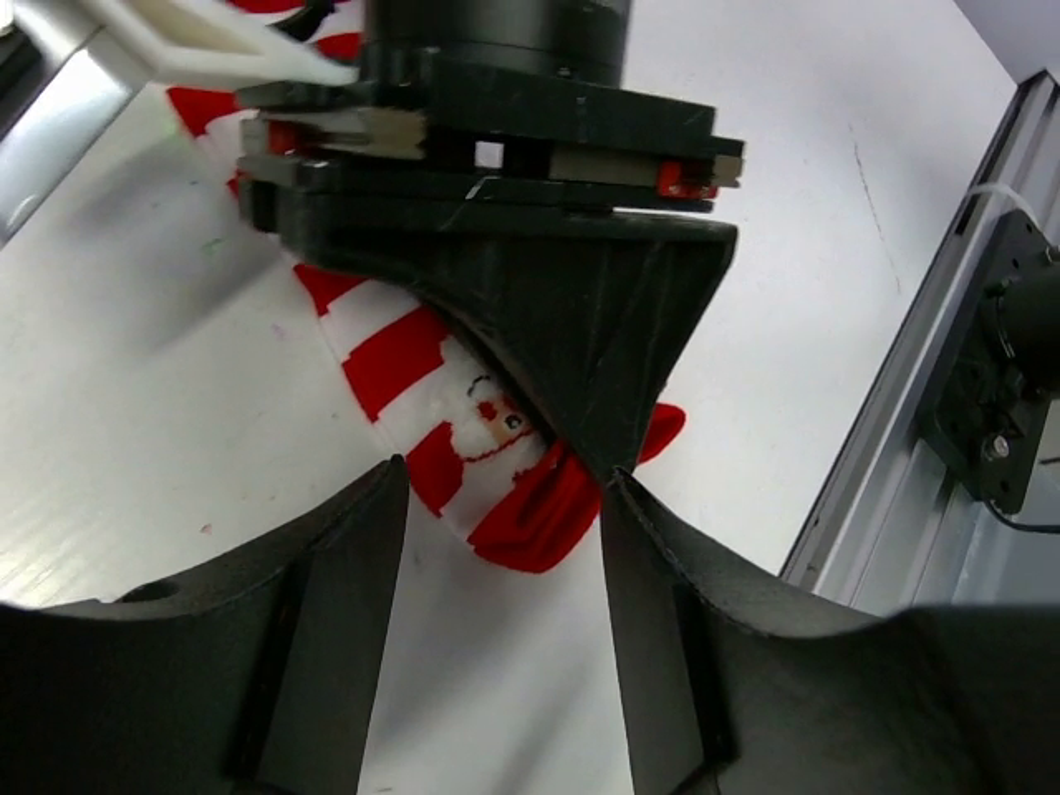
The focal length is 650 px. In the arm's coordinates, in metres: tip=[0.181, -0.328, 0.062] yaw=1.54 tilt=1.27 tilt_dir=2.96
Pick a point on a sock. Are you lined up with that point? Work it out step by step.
Sock: at (517, 496)
Spot straight below the gripper: (434, 513)
Gap right in the image ≈ 0.022 m
Gap up in the image ≈ 0.006 m
Image right, in the arm's axes = (cos(yaw), sin(yaw)) = (cos(1.54), sin(1.54)) = (0.031, 1.000)
Image up, in the arm's axes = (-sin(yaw), cos(yaw)) = (-1.000, 0.031)
Move = gap right × image right + gap up × image up = 0.022 × (0.031, 1.000) + 0.006 × (-1.000, 0.031) = (-0.005, 0.022) m
New position = tip + move = (0.181, -0.328) + (-0.005, 0.022) = (0.176, -0.306) m
Distance to move = √((-0.005)² + 0.022²) = 0.023 m
Lined up (within 0.02 m)? 0.023 ≥ 0.02, so no
